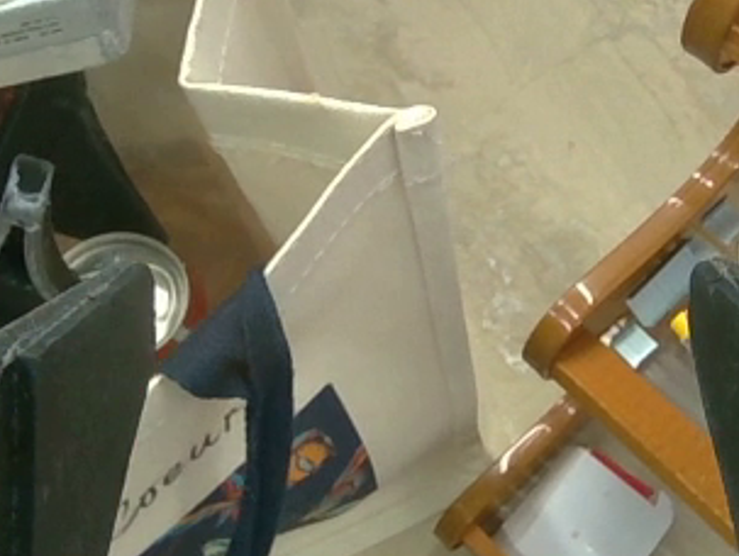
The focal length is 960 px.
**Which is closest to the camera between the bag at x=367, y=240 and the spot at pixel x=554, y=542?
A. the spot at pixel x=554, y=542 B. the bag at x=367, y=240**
B

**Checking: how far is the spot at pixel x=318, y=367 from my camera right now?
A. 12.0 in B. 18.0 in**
A

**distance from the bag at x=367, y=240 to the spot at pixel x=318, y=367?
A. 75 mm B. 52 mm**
B

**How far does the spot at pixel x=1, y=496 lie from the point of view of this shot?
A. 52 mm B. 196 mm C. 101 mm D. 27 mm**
C

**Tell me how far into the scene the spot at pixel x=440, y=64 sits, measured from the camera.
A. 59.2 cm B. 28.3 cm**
A

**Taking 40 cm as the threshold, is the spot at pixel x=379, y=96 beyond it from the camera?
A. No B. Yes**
B

